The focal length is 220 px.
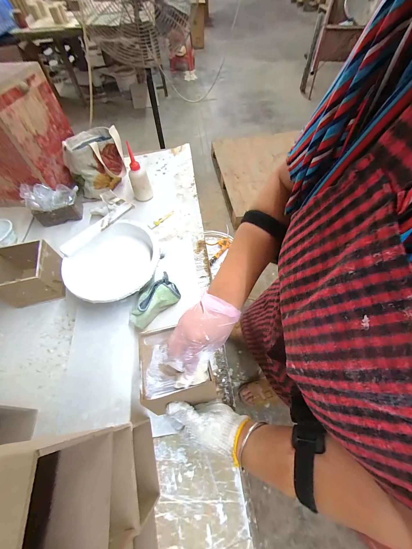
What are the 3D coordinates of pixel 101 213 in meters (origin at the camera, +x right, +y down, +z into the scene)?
(-0.330, -0.194, 0.683)

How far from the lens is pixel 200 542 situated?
32.9cm

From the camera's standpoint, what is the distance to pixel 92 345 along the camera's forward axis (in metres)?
0.470

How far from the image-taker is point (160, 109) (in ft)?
7.666

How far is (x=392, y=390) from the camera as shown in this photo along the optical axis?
0.438ft

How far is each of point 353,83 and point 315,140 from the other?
5.0 cm

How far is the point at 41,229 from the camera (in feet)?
2.260

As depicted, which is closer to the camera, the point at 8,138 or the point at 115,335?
the point at 115,335

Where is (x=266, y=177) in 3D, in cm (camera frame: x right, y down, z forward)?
(44.4, -71.6, 159.4)

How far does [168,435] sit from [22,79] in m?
0.912

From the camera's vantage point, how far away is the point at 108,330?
49.0 cm

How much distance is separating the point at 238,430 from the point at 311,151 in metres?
0.373

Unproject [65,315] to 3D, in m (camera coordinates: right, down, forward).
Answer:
(-0.344, 0.099, 0.530)

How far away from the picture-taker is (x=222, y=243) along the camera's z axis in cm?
108.4

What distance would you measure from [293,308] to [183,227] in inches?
19.60

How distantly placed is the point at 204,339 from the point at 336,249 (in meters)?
0.191

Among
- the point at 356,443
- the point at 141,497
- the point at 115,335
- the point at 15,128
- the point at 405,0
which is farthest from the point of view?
the point at 15,128

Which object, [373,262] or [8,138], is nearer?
[373,262]

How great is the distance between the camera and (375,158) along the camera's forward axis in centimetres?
14.6

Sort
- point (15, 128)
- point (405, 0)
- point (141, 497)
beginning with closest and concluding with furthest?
point (405, 0) → point (141, 497) → point (15, 128)

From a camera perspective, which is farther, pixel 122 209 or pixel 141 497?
pixel 122 209

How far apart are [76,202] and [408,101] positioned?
746 mm

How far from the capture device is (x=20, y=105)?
561mm
